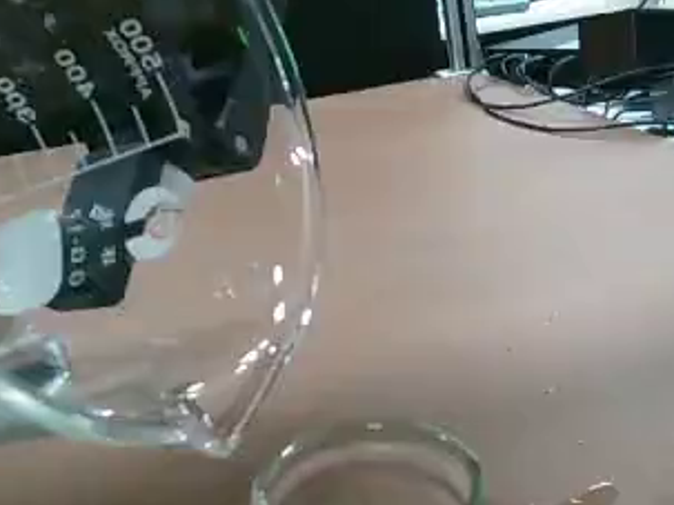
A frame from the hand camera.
If you measured straight from the spot at pixel [517, 165] to the spot at pixel [599, 272] with a ruler, what would you get? Round it.
Roughly 28cm

Can you estimate how far the spot at pixel [38, 290] is from the spot at pixel [663, 83]? Round it.
Roughly 87cm

Could you check which is nearer to the camera, the spot at pixel [517, 165] or the spot at pixel [150, 503]?
The spot at pixel [150, 503]

does the camera sit more than 10cm from the spot at pixel [38, 290]
Write 1 for yes and 0 for no.
1

What is the distance between the camera and the spot at pixel [519, 437]? Round it.
Roughly 39cm

Let me check the distance from the spot at pixel [579, 152] to the spot at pixel [150, 503]. Round it.
Roughly 58cm

